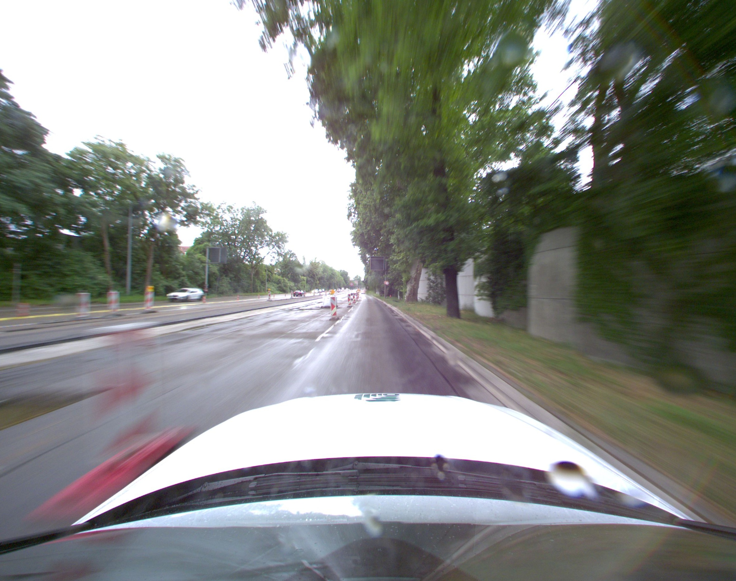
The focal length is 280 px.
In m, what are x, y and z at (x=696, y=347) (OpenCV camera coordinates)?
(6.62, 1.18, 5.65)

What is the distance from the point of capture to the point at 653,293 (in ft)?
20.4

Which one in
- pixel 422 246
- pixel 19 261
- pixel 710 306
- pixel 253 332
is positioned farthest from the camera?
pixel 19 261

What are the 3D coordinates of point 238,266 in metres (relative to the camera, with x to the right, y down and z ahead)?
(-25.44, -4.26, 52.18)

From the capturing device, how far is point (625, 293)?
653 centimetres

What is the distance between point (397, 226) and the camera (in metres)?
14.2

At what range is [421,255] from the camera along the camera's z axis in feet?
41.9

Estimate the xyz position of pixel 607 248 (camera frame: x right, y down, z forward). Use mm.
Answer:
(5712, -976, 6713)

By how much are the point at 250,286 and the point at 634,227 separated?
60535mm

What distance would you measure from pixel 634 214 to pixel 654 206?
4.43ft

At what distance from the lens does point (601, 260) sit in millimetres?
6779

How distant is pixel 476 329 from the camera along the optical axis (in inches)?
367

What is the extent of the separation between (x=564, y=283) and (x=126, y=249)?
39.8 metres

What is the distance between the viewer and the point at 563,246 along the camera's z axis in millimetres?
8134

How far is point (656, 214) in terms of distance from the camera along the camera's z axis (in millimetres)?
4549

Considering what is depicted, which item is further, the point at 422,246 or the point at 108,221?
the point at 108,221

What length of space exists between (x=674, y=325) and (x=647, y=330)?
44 centimetres

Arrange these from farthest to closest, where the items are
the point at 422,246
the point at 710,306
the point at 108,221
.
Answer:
the point at 108,221, the point at 422,246, the point at 710,306

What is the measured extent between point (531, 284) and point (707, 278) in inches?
169

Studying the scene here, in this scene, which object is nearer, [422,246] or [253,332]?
[253,332]

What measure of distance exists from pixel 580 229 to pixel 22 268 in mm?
36188

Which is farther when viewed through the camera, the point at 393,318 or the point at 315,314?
the point at 315,314

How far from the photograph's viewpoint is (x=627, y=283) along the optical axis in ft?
21.4
